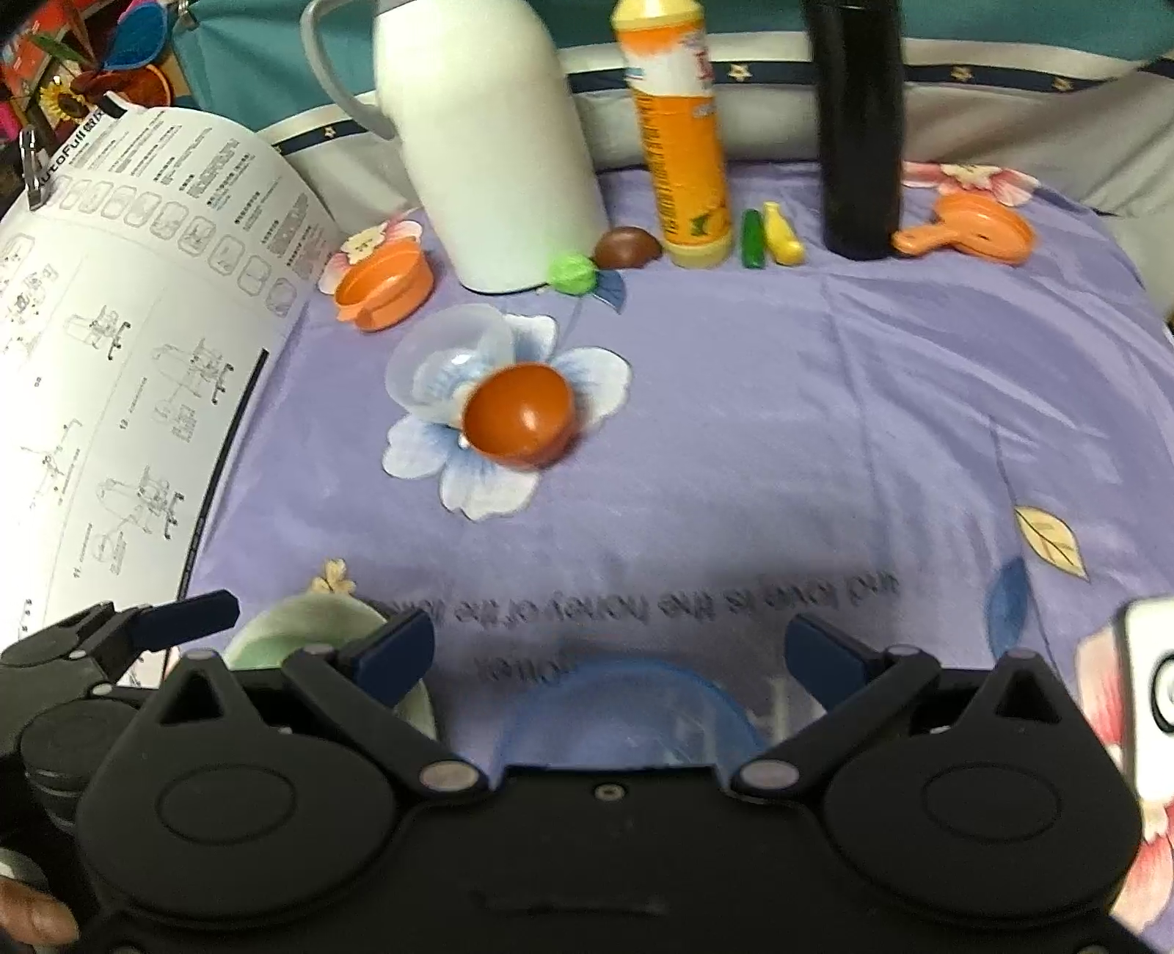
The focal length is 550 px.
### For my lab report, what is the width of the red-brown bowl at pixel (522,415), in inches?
2.5 in

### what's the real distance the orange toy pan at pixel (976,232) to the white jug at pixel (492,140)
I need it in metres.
0.390 m

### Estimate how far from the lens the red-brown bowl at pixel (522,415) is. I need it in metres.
0.321 m

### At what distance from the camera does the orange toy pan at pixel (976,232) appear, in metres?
0.341 m

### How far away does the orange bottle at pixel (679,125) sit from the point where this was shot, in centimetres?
28.6 cm

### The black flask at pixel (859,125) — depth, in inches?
10.7 in

